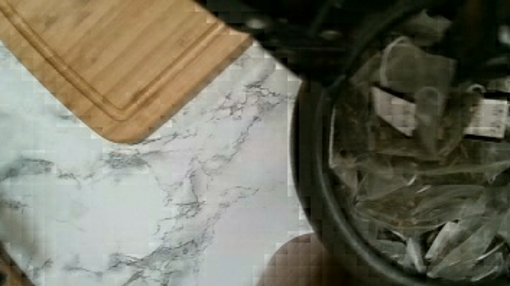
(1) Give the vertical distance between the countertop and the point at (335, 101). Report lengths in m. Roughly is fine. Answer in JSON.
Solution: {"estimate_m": 0.14}
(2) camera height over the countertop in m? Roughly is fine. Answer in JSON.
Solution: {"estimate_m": 0.34}
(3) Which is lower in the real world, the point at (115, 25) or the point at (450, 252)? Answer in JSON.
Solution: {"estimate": "point at (115, 25)"}
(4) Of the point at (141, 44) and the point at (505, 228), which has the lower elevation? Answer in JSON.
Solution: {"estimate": "point at (141, 44)"}
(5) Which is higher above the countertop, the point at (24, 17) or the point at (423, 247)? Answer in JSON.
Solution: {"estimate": "point at (423, 247)"}
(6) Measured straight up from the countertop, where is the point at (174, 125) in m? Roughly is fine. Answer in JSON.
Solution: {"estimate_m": 0.00}
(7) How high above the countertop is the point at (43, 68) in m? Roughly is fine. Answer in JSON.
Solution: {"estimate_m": 0.02}
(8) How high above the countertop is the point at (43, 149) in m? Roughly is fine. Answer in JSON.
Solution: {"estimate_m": 0.00}
